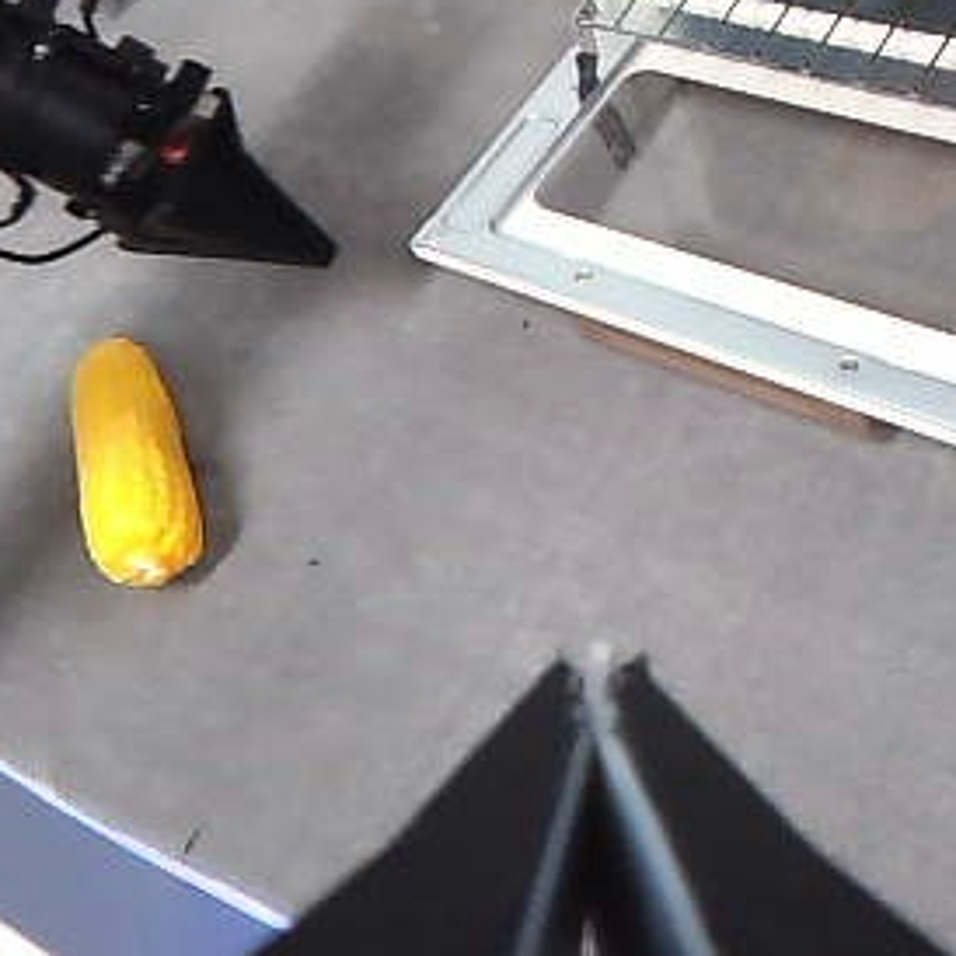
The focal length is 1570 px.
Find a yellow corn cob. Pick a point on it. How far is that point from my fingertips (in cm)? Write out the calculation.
Where the fingertips would meet: pixel (605, 695), depth: about 13.4 cm
Yellow corn cob: pixel (134, 476), depth: about 64.4 cm
Ahead = object depth - fingertip depth = 64.4 - 13.4 = 51.0 cm
Right of the fingertips: about -19.3 cm
Down from the fingertips: about 0.8 cm
Total distance = sqrt(ahead^2 + right^2 + down^2) = sqrt(51.0^2 + (-19.3)^2 + 0.8^2) = 54.5 cm
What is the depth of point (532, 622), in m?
0.600
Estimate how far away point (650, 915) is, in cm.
9.6
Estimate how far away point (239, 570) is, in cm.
65.0
